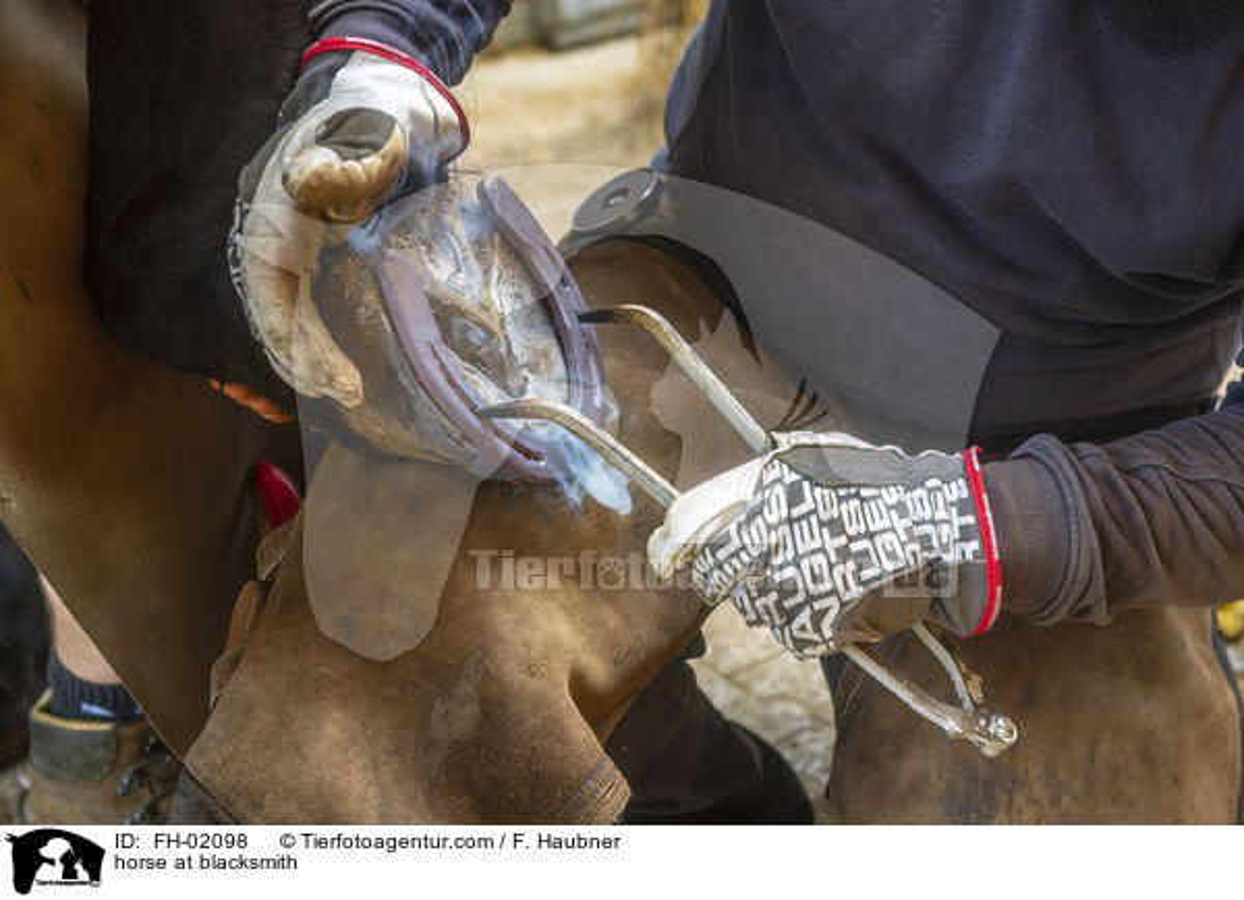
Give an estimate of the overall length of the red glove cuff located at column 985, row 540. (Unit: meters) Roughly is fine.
Around 0.10 meters long.
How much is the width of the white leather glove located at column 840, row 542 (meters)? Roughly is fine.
I'd estimate 0.12 meters.
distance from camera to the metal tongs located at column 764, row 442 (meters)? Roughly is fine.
Estimated at 1.01 meters.
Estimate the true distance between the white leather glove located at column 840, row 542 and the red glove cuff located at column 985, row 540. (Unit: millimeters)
Around 81 millimeters, point to point.
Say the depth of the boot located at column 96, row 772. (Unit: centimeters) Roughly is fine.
The depth is 131 centimeters.
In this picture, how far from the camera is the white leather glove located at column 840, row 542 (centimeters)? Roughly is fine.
Estimated at 95 centimeters.
